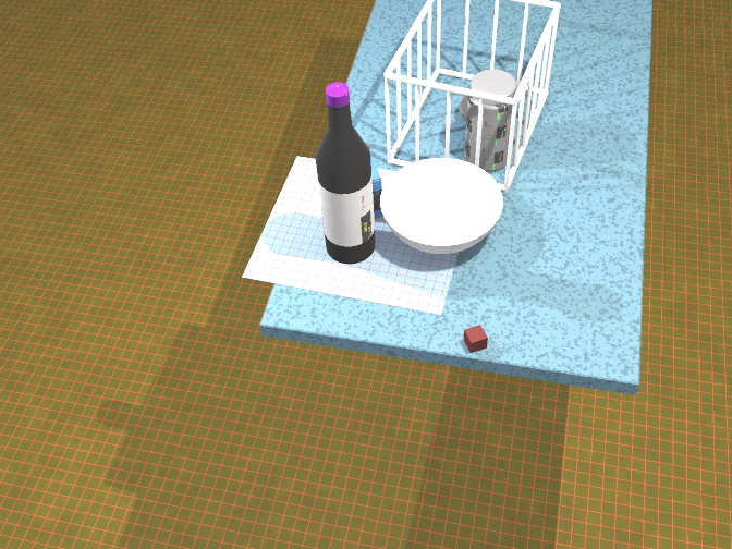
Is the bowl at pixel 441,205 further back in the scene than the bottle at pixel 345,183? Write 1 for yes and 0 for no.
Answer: 1
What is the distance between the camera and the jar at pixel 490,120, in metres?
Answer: 1.37
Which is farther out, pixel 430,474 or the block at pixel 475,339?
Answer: pixel 430,474
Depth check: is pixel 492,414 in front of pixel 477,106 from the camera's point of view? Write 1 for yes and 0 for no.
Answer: 0
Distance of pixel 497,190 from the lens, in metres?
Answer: 1.35
